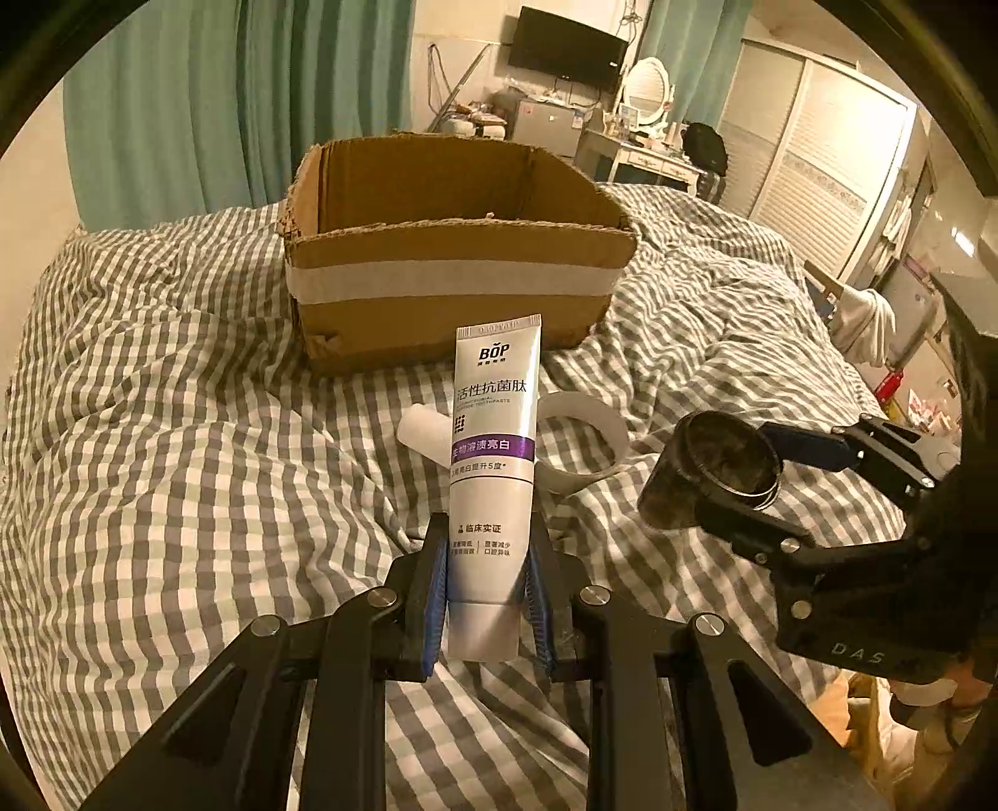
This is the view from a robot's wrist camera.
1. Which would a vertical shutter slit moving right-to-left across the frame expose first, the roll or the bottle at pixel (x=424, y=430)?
the roll
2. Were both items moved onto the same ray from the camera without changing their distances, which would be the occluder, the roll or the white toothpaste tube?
the white toothpaste tube
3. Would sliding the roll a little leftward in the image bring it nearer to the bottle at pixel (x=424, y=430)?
yes
